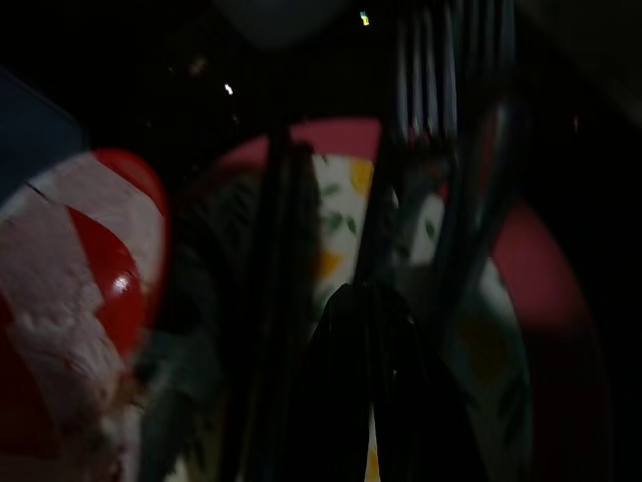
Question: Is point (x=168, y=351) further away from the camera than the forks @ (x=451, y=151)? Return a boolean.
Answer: False

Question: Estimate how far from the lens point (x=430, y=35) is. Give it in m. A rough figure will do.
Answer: ~0.14 metres

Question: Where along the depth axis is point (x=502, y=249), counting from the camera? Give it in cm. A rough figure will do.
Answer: ~12 centimetres

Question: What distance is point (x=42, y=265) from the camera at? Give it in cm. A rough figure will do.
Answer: ~18 centimetres

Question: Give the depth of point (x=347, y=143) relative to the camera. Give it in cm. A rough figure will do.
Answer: ~17 centimetres

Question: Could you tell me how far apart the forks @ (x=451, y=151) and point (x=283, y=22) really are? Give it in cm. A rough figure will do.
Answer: ~16 centimetres

